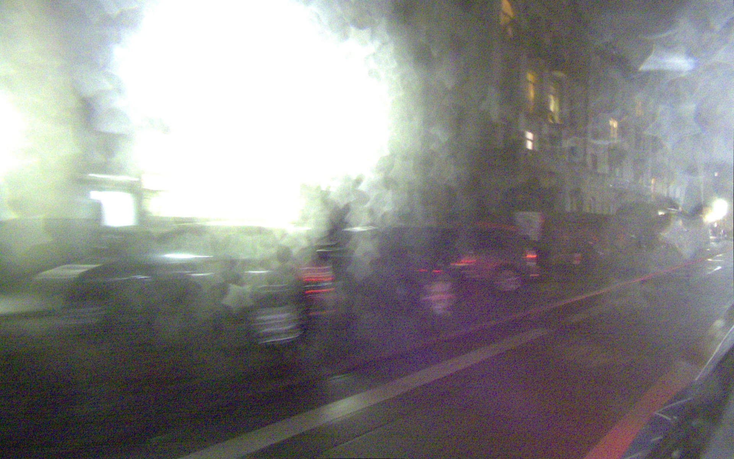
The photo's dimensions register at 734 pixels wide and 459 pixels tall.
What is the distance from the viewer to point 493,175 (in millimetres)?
21038

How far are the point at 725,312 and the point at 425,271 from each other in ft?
17.9

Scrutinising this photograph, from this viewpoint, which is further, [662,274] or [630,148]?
[630,148]

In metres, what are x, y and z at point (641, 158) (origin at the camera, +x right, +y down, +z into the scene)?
(28.30, -6.52, 38.45)

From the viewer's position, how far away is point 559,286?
30.4 ft

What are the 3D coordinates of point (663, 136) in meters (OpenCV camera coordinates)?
(37.01, -10.43, 46.55)

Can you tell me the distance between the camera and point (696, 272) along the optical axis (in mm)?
12595

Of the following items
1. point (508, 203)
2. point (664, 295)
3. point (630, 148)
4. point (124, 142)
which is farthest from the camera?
point (630, 148)

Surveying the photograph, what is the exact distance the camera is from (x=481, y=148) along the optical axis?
21.0m

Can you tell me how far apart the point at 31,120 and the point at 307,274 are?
9.57 metres

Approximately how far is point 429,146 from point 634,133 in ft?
105

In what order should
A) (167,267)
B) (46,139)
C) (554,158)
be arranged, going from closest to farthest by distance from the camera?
(167,267) < (46,139) < (554,158)

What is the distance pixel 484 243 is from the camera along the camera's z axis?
28.1 ft

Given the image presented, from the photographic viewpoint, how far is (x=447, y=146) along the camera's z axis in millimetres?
19156

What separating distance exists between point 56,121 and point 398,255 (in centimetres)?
1054

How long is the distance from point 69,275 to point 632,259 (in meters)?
18.0

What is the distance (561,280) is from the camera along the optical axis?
10224mm

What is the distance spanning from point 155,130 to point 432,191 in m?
12.3

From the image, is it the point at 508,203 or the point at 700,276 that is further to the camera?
the point at 508,203

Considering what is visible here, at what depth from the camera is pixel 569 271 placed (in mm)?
11689

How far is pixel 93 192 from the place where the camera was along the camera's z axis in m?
12.8

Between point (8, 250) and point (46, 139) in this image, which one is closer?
point (8, 250)

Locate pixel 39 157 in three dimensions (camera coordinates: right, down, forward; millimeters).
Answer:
(-8349, -1679, 9809)
